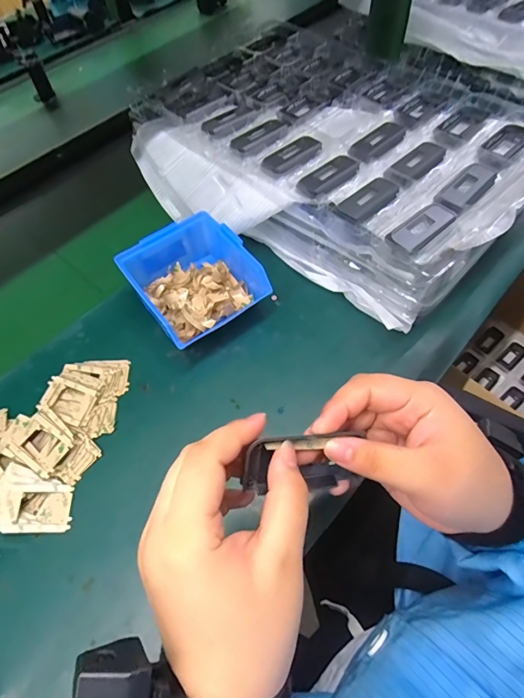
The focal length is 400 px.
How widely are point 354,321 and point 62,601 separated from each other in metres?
0.378

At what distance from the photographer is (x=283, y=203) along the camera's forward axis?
44.9 cm

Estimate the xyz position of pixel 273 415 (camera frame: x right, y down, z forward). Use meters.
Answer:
(0.011, 0.066, 0.399)

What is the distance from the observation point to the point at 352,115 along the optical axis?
52.5 centimetres

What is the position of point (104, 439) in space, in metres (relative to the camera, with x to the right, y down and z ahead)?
(-0.155, 0.089, 0.391)

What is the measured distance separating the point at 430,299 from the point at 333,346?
110 mm

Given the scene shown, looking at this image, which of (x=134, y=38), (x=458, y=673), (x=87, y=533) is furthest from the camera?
(x=134, y=38)

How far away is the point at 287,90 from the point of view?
565 mm

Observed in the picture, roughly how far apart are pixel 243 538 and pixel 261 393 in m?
0.224

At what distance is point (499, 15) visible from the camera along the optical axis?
61.3cm

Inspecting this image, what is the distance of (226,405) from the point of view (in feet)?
1.338

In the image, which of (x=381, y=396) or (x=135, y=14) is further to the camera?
(x=135, y=14)

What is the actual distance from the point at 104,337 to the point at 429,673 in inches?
16.08

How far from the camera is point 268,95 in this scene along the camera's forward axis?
0.554m

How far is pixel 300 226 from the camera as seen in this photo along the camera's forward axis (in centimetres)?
46.6

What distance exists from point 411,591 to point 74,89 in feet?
3.385

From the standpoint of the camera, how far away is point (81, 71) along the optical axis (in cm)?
84.1

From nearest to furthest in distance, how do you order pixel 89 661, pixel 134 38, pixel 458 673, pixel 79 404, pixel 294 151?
pixel 89 661 → pixel 458 673 → pixel 79 404 → pixel 294 151 → pixel 134 38

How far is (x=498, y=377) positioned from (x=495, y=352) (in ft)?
0.194

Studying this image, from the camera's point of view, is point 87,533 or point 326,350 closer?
point 87,533

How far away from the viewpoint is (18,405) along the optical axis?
41.2 cm

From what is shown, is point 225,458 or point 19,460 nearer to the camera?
point 225,458

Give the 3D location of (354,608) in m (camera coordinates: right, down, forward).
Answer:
(0.096, 0.272, 0.415)
